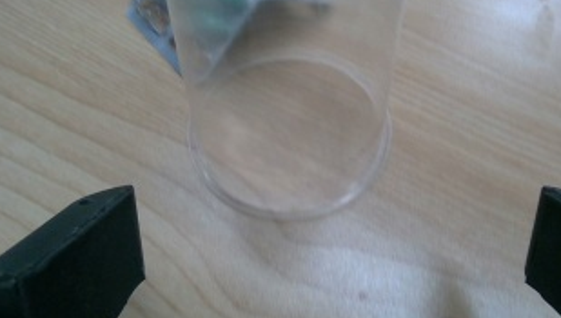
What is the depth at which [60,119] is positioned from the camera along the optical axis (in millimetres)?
148

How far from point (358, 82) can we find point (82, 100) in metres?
0.104

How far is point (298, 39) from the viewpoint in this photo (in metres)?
0.163

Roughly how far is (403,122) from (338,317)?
7.2 cm

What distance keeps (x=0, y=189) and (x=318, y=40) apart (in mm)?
126

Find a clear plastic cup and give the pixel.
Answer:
[291,129]

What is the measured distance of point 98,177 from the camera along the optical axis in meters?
0.135

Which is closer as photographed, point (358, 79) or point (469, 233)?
point (469, 233)

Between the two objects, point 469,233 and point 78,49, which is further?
point 78,49

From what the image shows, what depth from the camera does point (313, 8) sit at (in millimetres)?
171

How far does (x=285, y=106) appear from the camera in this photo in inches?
5.78

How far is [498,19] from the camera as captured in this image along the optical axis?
0.165 meters

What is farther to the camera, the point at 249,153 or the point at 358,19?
the point at 358,19

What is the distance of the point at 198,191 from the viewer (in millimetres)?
131

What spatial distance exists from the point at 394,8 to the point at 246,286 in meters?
0.130

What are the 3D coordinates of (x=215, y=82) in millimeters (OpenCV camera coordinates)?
(-25, -29, 153)

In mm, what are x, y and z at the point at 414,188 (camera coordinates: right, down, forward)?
(45, 10, 129)

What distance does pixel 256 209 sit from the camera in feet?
0.418
